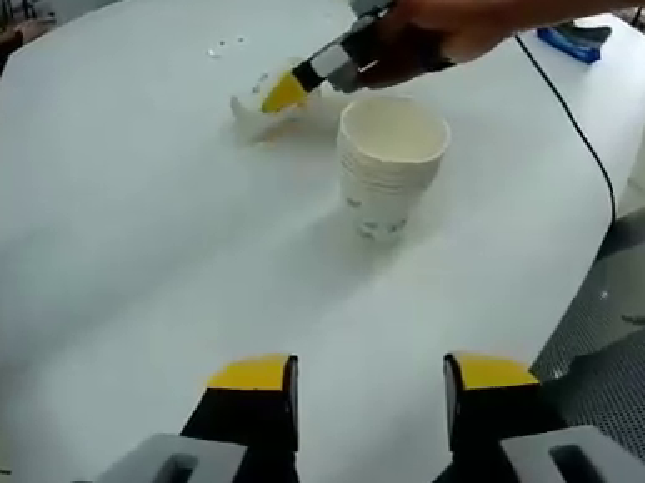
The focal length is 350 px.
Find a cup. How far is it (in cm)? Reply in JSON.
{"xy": [390, 139], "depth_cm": 26.8}
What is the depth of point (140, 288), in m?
0.243
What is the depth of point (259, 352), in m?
0.229
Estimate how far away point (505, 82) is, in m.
0.539
